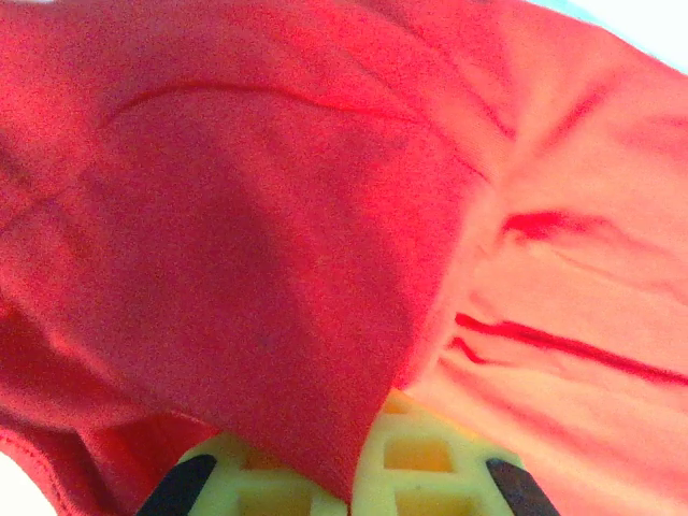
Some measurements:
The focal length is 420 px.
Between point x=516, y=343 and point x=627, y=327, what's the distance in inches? Roughly 2.4 inches.
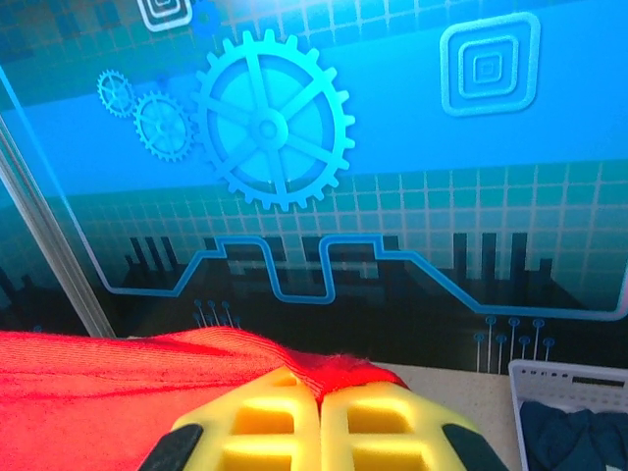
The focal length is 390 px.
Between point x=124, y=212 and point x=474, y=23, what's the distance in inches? Roughly 28.6 inches.
